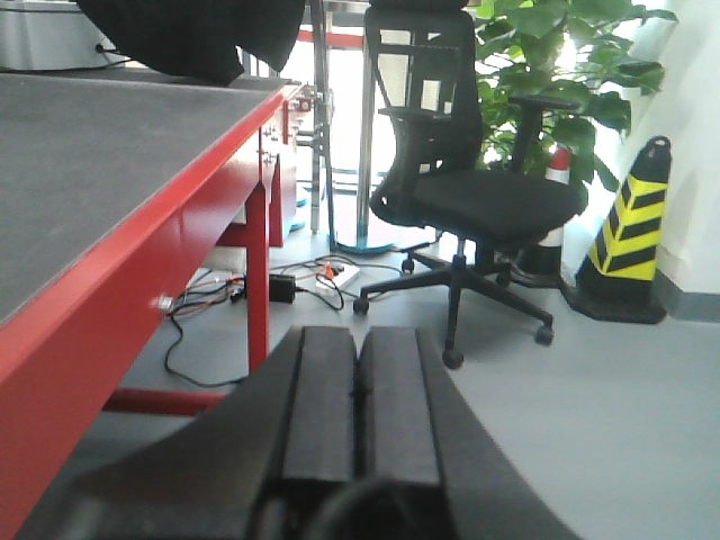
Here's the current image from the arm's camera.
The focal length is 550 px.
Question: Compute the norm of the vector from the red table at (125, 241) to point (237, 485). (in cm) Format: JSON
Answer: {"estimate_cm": 46}

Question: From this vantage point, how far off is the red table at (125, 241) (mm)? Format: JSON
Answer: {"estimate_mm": 486}

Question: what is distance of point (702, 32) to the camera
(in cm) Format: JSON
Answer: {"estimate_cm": 185}

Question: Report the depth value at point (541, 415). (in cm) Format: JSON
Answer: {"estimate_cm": 142}

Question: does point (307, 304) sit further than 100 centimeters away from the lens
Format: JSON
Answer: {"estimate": true}

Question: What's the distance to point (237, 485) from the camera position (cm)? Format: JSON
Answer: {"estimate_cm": 6}

